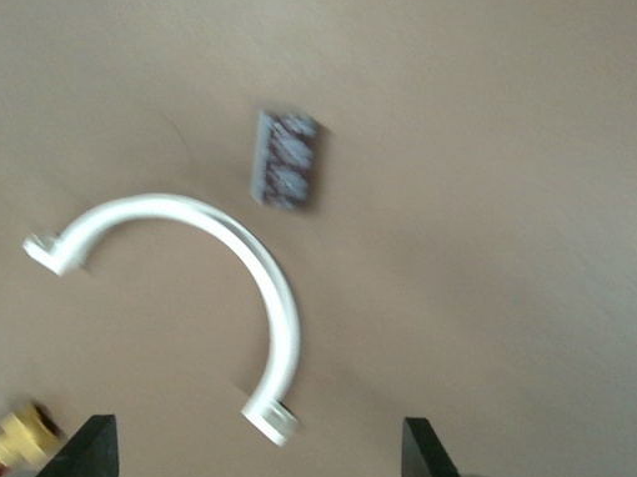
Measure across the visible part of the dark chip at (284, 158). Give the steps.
True size: about 4.8 cm
Edges: (278, 207), (290, 113)
Size in pixels = sqrt((290 - 278)^2 + (207 - 113)^2) = 95 px
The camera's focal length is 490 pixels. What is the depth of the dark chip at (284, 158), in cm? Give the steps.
Distance from the camera = focal length * true size / size in pixels = 490 * 4.8 / 95 = 24.8 cm
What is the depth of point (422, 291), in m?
0.276
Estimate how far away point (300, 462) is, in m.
0.322
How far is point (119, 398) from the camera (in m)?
0.343
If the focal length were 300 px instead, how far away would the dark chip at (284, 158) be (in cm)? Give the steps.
Distance from the camera = focal length * true size / size in pixels = 300 * 4.8 / 95 = 15.2 cm
